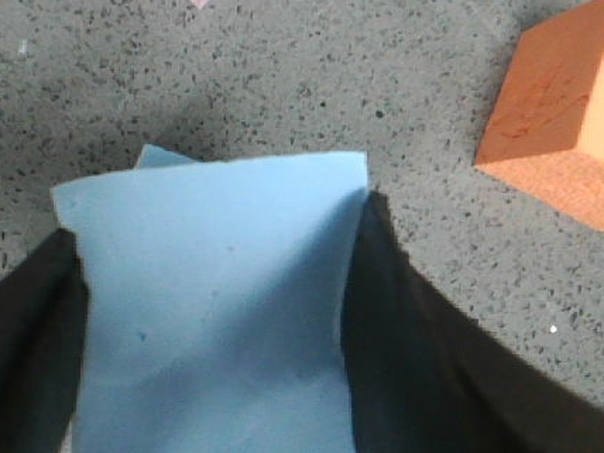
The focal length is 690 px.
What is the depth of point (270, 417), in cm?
11.8
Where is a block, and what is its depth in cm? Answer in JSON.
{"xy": [583, 133], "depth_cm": 21.6}
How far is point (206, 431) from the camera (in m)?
0.116
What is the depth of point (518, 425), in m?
0.069
